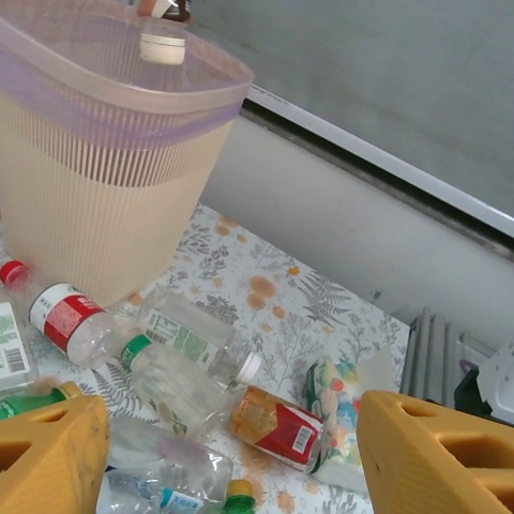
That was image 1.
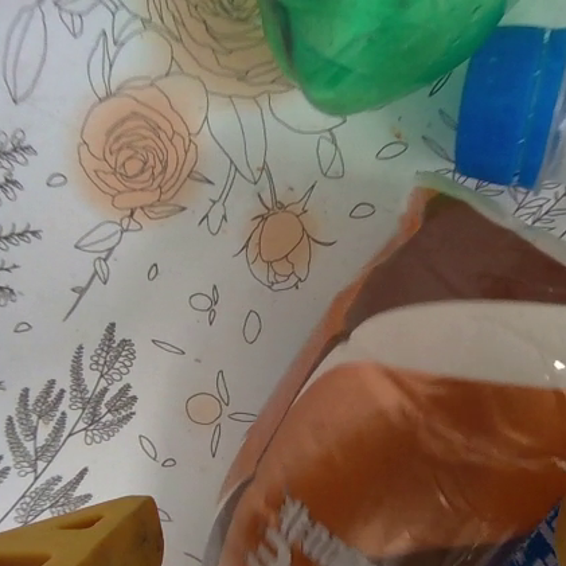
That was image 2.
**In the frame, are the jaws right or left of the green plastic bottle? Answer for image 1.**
right

